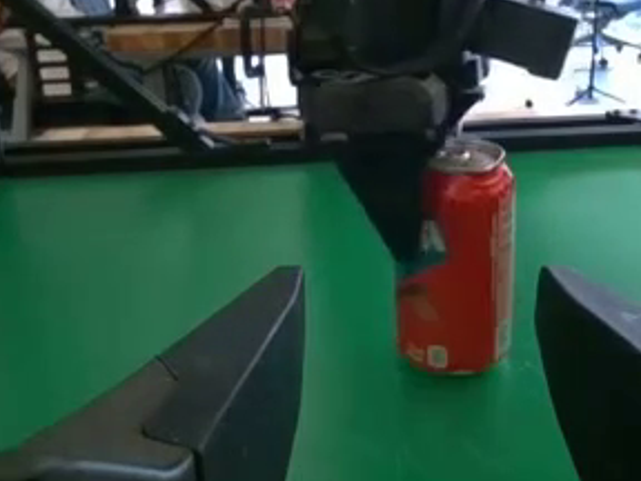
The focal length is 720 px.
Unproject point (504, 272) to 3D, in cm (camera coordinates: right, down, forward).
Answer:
(9.8, 1.7, 37.8)

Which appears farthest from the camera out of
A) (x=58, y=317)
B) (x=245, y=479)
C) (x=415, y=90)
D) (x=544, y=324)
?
(x=58, y=317)

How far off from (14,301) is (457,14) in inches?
14.38

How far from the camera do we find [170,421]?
64 millimetres

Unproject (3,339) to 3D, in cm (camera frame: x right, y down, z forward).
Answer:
(-20.0, 6.2, 47.5)

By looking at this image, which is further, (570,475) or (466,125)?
(466,125)

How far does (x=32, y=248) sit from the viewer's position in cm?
59.5

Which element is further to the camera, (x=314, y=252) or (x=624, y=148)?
(x=624, y=148)

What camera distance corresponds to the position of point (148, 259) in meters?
0.569

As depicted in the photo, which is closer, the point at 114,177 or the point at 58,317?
the point at 58,317

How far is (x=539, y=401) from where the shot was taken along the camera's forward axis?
0.389 metres

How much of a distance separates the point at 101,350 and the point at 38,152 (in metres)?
0.400

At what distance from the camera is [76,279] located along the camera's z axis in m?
0.544

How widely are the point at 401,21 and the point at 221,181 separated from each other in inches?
16.12

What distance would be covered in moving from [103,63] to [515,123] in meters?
0.450

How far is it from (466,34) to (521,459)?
208 millimetres

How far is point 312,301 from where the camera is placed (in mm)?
497

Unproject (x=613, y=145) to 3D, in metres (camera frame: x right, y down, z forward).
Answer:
(0.323, -0.104, 0.763)

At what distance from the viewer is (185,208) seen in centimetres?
65.9

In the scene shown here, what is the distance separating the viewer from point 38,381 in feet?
1.412

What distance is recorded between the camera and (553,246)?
555mm

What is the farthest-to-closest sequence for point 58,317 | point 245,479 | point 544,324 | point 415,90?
1. point 58,317
2. point 415,90
3. point 544,324
4. point 245,479

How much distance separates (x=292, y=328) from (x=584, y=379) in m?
0.036
